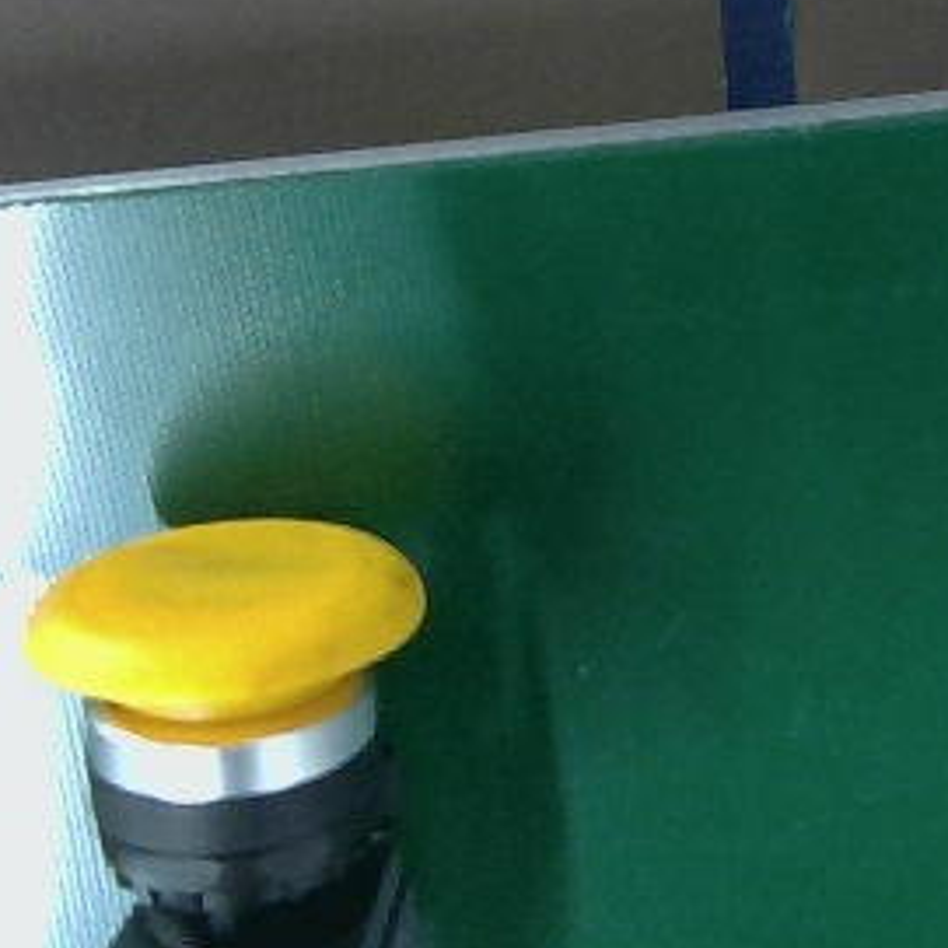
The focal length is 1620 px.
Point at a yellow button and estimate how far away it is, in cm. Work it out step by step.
Position in the image: (232, 620)
Edge pixels: (29, 627), (414, 627)
Apparent span = 414 - 29 = 385 px
Real span ≈ 3.8 cm
Depth = focal length * real span / apparent span = 1620 * 3.8 / 385 = 16.0 cm
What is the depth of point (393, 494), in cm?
17.8
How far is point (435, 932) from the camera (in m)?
0.189
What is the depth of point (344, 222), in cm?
17.2
